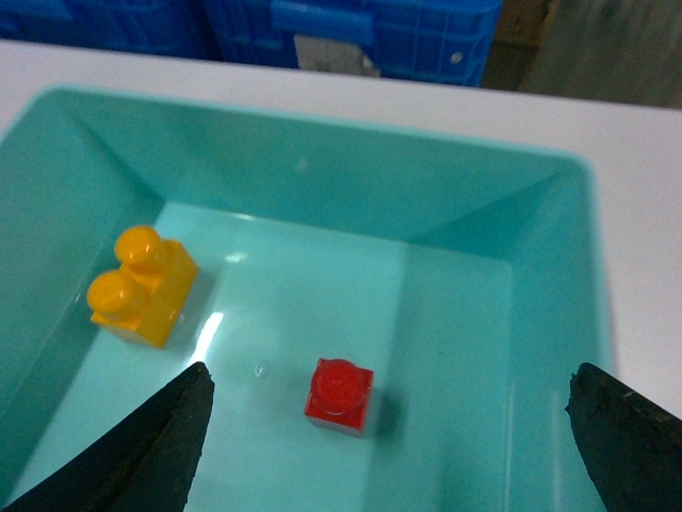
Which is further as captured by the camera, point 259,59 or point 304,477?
point 259,59

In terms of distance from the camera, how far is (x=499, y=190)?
0.826 feet

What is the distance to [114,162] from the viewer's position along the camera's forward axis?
30.4cm

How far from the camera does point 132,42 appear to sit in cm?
48.8

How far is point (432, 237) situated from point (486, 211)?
0.046 metres

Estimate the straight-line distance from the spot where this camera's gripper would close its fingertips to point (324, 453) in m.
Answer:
0.175

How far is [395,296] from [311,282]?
0.197 ft

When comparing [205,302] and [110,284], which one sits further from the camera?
[205,302]

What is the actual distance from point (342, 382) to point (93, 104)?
0.226 metres

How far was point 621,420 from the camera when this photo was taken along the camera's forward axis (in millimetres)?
84

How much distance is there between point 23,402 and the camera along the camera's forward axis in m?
0.268

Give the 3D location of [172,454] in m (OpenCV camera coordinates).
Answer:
(-0.033, 0.036, 0.082)

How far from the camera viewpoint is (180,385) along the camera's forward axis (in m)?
0.088

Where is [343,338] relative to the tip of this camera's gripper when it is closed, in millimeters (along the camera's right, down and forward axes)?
(-11, 24, 184)

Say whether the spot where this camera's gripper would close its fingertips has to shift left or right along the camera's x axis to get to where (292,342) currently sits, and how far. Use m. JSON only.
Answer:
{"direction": "left", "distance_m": 0.045}

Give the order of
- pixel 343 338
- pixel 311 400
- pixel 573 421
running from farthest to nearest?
pixel 343 338
pixel 311 400
pixel 573 421

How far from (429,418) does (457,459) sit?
2.6 centimetres

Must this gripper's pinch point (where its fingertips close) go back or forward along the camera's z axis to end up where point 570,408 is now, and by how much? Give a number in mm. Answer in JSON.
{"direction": "forward", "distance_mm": 29}

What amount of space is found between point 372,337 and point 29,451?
0.717ft

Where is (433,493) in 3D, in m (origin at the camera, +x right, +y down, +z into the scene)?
(0.049, 0.126, 0.239)

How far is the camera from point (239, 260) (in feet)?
1.040

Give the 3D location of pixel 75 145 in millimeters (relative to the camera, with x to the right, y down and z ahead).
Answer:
(-175, -79, 277)

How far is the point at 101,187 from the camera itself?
30.0cm

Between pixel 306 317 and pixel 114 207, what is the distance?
0.536ft

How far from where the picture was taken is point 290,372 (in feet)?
0.906

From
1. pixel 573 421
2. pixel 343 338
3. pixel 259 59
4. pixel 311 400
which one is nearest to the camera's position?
pixel 573 421
